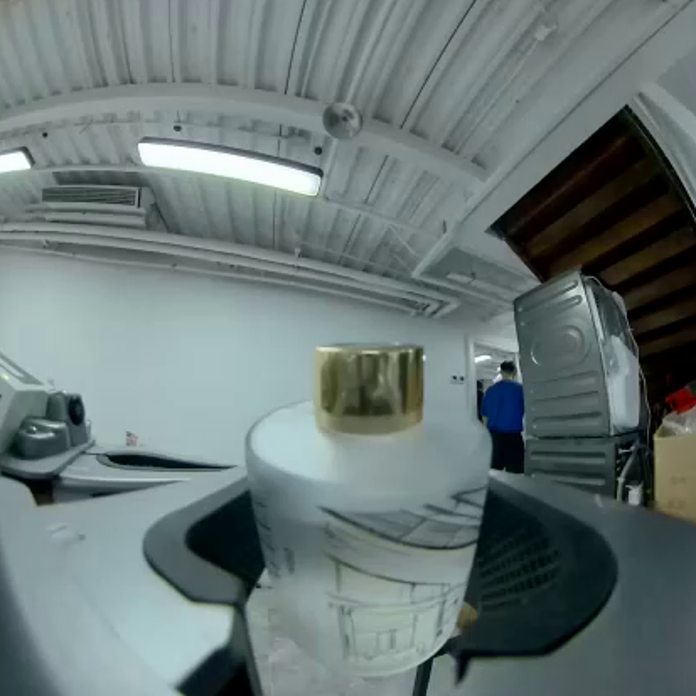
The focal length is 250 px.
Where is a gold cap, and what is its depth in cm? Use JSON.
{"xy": [371, 390], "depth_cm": 5.9}
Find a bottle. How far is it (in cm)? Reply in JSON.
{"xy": [366, 497], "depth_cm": 4.8}
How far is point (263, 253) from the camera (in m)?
1.945
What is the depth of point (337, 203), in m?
1.586
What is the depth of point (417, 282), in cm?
251.5
